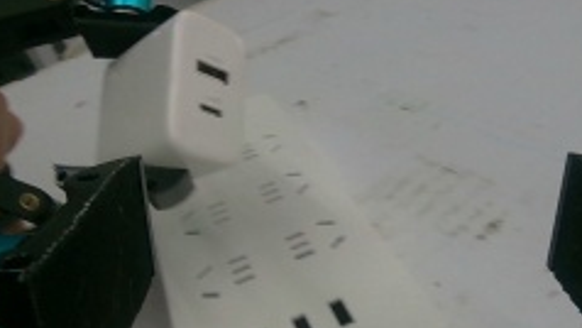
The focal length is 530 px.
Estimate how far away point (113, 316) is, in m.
0.091
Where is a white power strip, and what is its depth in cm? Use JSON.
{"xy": [309, 324], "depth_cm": 18.2}
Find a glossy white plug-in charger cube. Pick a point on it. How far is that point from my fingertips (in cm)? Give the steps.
Where the fingertips would meet: at (352, 245), depth ≈ 11.2 cm
Glossy white plug-in charger cube: at (172, 86), depth ≈ 15.6 cm
Ahead = object depth - fingertip depth = 15.6 - 11.2 = 4.4 cm
Right of the fingertips ≈ -4.9 cm
Down from the fingertips ≈ -4.4 cm
Total distance = √(ahead² + right² + down²) = √(4.4² + (-4.9)² + (-4.4)²) = 7.9 cm
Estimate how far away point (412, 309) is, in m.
0.178
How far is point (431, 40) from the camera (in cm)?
41.1
